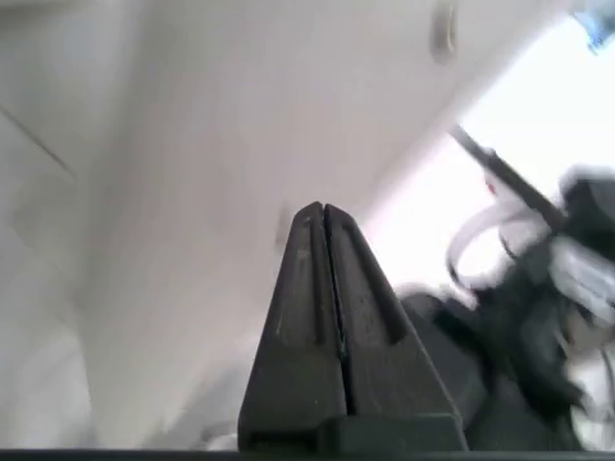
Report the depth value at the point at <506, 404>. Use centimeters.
Close to 26.5 centimeters.
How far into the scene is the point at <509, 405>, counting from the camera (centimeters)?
I'd estimate 26.5 centimeters.
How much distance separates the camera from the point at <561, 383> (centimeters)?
27.2 centimeters, roughly.
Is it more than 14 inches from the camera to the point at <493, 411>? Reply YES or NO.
NO
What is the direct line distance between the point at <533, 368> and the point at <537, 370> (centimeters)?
My estimate is 0.3 centimeters.
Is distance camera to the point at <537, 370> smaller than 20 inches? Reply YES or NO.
YES
